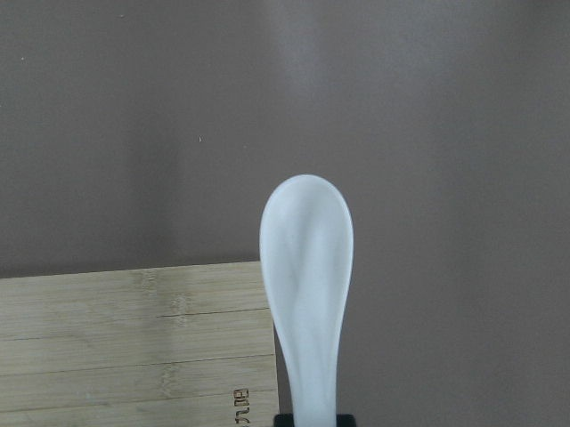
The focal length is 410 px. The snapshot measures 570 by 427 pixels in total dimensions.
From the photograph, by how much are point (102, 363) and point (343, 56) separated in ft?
0.976

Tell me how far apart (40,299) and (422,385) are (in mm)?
272

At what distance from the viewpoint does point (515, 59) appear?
35.8 centimetres

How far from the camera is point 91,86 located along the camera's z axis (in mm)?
332

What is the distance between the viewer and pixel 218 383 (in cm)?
27.4

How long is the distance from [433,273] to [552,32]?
0.815 ft

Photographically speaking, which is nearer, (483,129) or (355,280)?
(355,280)

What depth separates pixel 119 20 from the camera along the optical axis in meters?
0.346

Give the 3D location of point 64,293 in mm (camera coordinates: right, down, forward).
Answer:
(-150, 53, 282)

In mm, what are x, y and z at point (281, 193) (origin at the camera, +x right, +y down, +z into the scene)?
(-2, -10, 188)

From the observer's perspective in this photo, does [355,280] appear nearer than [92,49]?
Yes

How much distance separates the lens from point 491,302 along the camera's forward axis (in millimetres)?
311

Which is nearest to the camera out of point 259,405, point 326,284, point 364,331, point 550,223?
point 326,284

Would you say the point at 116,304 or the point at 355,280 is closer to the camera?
the point at 116,304

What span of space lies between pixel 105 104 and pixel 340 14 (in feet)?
0.693

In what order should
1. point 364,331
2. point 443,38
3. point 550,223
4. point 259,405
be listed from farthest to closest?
1. point 443,38
2. point 550,223
3. point 364,331
4. point 259,405

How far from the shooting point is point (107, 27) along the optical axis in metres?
0.344

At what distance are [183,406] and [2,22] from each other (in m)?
0.338

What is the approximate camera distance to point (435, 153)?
1.098 ft

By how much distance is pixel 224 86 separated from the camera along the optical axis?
1.109ft

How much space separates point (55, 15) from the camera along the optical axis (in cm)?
34.4

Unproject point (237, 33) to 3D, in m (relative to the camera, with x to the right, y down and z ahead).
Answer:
(-0.041, -0.154, 0.349)

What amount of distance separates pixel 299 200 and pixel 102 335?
180mm
